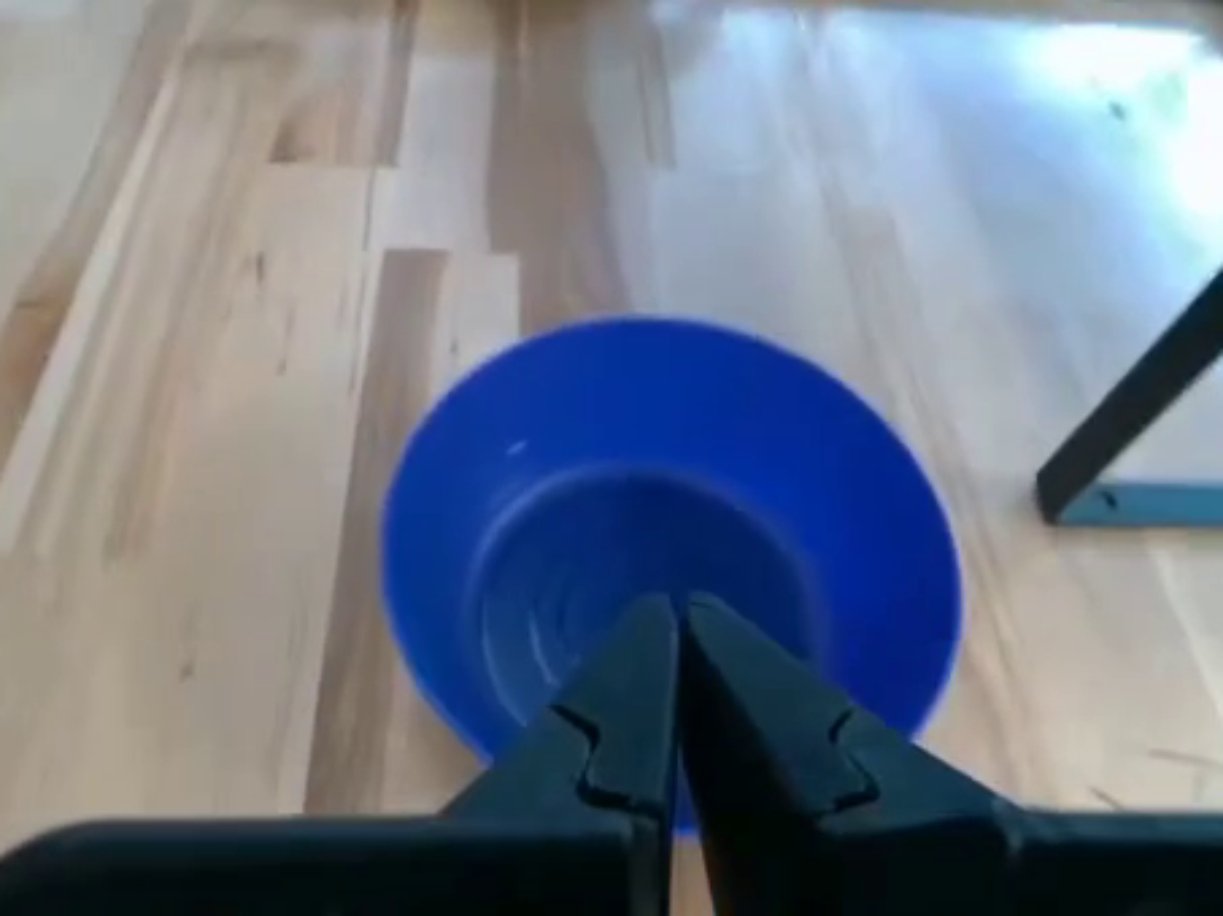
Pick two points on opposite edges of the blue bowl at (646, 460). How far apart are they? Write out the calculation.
Physical size ~ 13.0 cm
Edges: (385, 547), (943, 515)
Size in the image = sqrt((943 - 385)**2 + (547 - 515)**2) = 559 px
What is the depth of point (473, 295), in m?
0.28
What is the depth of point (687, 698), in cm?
8.5
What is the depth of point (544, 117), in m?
0.33
